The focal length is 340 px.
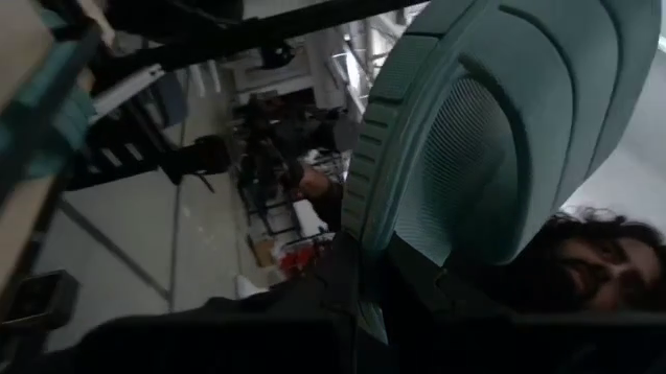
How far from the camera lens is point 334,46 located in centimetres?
507.1

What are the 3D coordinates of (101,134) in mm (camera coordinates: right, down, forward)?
(-450, -103, 657)

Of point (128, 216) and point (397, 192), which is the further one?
point (128, 216)

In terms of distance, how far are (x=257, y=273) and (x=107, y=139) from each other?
13.167 feet

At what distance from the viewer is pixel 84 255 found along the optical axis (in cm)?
172.5

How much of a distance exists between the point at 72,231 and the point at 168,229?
106.9 centimetres

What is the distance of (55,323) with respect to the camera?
0.30m

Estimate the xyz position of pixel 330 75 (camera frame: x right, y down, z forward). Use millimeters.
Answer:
(-31, -1693, 5171)

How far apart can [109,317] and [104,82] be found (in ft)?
5.42

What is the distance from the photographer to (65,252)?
1.60 m

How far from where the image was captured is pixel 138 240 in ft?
7.47

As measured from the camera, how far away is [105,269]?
184.4cm

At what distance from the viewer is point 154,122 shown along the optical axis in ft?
2.38

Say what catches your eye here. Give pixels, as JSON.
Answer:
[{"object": "sole", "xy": [500, 123]}]

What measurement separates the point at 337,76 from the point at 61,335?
180.00 inches

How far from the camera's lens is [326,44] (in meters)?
5.06

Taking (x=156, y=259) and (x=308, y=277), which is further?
(x=156, y=259)
